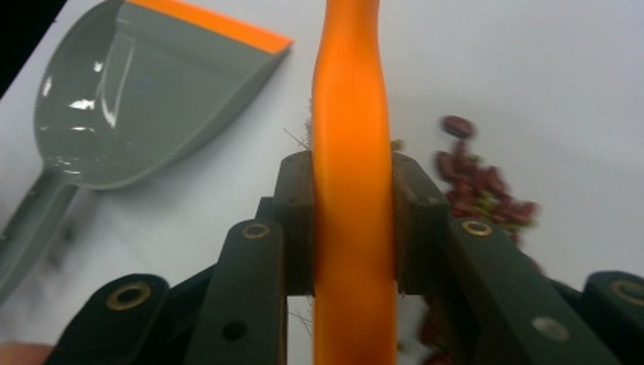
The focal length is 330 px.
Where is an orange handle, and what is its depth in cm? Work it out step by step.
Pixel: (354, 317)
Edge pixels: (315, 182), (391, 182)
Size in pixels = 391 - 315 = 76 px
Real size: about 1.9 cm
Distance from the camera = focal length * real size / size in pixels = 330 * 1.9 / 76 = 8.2 cm
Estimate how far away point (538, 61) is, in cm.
16.0
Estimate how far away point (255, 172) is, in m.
0.200
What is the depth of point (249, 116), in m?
0.211
